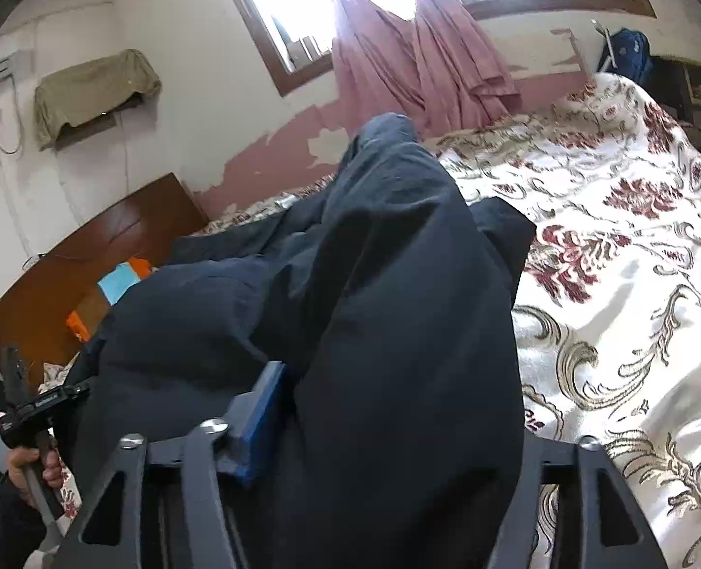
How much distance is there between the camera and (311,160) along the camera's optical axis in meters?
1.314

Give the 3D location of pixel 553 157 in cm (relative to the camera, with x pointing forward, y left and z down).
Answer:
(53.5, -47.0, -30.1)

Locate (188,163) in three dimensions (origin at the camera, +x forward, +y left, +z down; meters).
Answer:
(1.531, 0.990, -0.740)

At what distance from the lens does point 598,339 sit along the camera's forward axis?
17.2 cm

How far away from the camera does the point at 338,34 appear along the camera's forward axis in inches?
34.89

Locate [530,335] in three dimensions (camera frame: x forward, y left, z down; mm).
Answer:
(196, -137, 38)

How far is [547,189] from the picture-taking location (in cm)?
42.2

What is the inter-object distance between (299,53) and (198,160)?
858mm

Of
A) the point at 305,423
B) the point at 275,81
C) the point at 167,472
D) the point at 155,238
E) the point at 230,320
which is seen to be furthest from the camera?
the point at 155,238

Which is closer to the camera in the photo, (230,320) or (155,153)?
(230,320)

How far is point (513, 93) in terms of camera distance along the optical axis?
79.9 centimetres

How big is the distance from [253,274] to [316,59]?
1293mm

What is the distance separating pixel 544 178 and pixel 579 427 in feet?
1.638

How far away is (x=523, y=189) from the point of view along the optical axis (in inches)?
16.51

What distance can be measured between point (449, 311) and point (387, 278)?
0.078ft

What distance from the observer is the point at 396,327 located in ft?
0.291

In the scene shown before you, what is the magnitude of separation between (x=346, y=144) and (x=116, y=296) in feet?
3.952

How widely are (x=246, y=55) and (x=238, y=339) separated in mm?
1540

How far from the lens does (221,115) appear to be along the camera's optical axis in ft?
4.266

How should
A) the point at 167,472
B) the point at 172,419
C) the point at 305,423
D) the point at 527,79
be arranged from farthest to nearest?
1. the point at 527,79
2. the point at 172,419
3. the point at 305,423
4. the point at 167,472

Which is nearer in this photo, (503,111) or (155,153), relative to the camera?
(503,111)

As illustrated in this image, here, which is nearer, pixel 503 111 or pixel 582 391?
pixel 582 391

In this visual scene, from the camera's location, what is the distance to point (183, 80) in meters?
1.213
